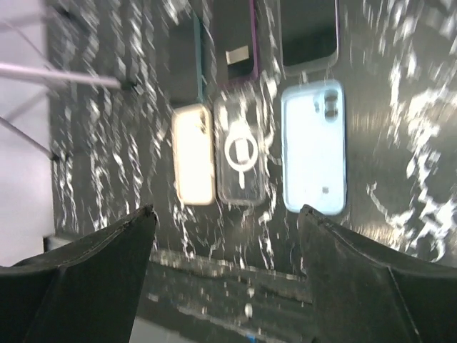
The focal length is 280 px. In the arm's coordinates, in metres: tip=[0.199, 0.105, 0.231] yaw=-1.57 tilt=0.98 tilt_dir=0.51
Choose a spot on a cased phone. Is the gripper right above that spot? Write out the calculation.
Cased phone: pixel (233, 16)
Going straight down, the gripper lands at: (339, 183)
Gap right in the picture ≈ -0.153 m
Gap up in the picture ≈ 0.238 m
Picture right, in the arm's axes = (cos(yaw), sin(yaw)) = (cos(-1.57), sin(-1.57)) = (0.001, -1.000)
Picture up, in the arm's axes = (-sin(yaw), cos(yaw)) = (1.000, 0.001)
Move = gap right * picture right + gap up * picture up = -0.153 * (0.001, -1.000) + 0.238 * (1.000, 0.001) = (0.238, 0.153) m
New position = tip + move = (0.199, 0.105) + (0.238, 0.153) = (0.437, 0.258) m
Length of the move = sqrt(0.238^2 + 0.153^2) = 0.283 m
Lined up (within 0.02 m)? 0.283 >= 0.02, so no
